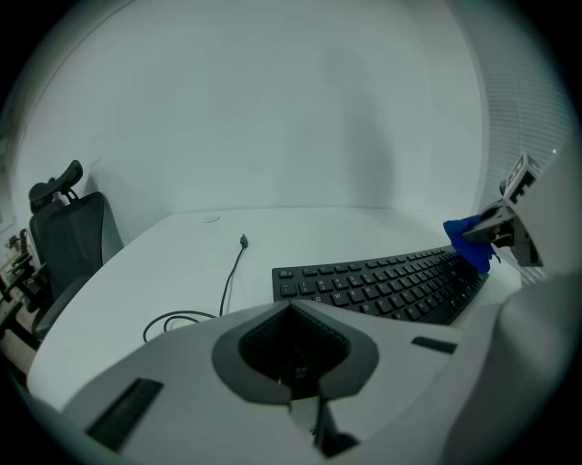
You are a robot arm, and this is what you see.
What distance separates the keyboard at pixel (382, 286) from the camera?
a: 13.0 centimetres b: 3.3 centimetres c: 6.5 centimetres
a
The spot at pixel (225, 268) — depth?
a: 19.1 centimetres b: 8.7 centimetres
a
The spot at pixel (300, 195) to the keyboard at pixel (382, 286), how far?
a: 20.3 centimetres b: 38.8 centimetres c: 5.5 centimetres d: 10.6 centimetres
b
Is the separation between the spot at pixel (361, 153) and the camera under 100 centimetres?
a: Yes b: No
a
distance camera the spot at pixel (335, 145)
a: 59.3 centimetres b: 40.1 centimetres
b
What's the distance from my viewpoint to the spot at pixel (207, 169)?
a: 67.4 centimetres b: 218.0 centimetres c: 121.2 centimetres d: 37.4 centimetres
d
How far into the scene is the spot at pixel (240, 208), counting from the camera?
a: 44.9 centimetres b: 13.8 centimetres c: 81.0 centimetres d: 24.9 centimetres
a
